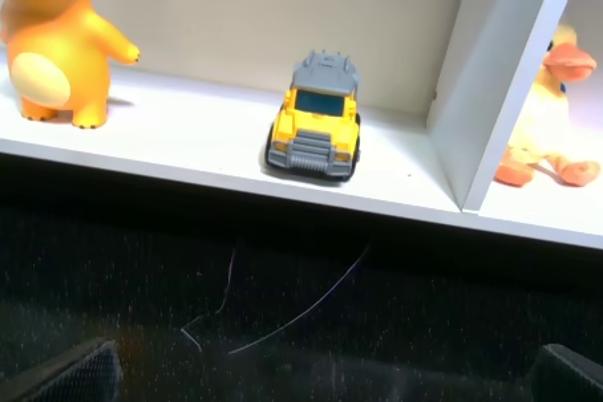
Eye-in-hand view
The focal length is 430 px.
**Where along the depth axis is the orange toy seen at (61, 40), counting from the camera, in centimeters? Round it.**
The depth is 28 centimeters.

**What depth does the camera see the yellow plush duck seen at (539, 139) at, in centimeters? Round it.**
It's 33 centimeters away.

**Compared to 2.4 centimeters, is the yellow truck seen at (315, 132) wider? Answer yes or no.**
Yes.

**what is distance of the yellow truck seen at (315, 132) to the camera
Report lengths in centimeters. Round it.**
27 centimeters from the camera.

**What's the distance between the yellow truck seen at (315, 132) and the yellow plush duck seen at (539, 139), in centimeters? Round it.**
About 19 centimeters apart.

